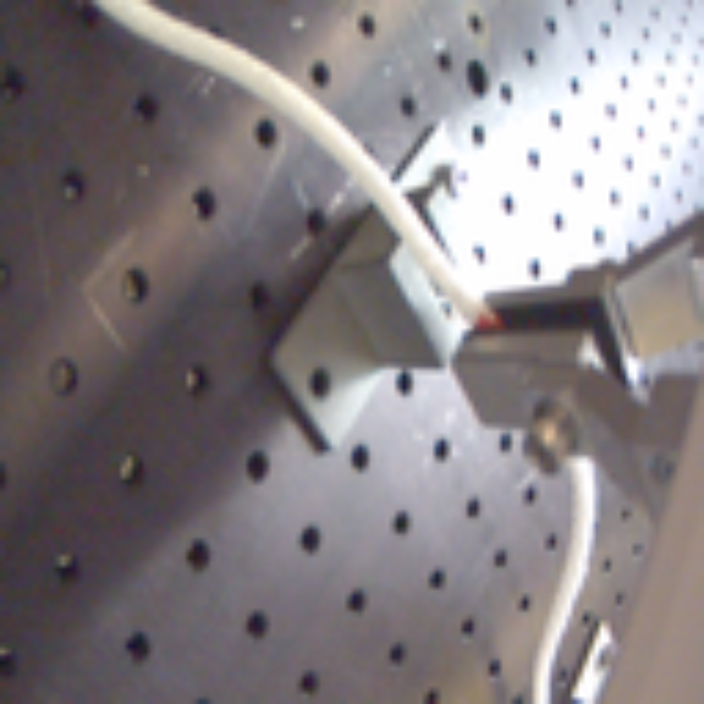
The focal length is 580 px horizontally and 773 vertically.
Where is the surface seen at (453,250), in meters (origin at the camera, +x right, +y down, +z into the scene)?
(0.027, -0.023, 0.162)

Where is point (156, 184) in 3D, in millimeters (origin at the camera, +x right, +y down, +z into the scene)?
(-51, -33, 139)

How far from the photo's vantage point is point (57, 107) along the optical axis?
0.12 metres

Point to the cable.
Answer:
(277, 96)

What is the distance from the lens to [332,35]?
170 mm

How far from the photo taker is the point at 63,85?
0.12m

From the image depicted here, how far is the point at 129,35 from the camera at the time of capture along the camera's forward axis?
0.13m

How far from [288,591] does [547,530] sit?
0.417 ft

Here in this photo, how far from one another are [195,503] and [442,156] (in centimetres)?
11.8

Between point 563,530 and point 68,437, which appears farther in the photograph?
point 563,530

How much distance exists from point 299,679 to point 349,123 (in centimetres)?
13.0

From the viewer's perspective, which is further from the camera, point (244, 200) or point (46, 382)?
point (244, 200)

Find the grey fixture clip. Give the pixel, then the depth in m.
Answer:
(371, 332), 0.171 m

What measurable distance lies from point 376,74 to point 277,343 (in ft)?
0.25

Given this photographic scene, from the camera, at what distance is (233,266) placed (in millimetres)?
152

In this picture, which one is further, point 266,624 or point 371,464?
point 371,464

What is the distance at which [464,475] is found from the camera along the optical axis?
0.676 ft

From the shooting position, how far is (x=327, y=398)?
166 mm

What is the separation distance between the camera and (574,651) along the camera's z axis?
259 millimetres
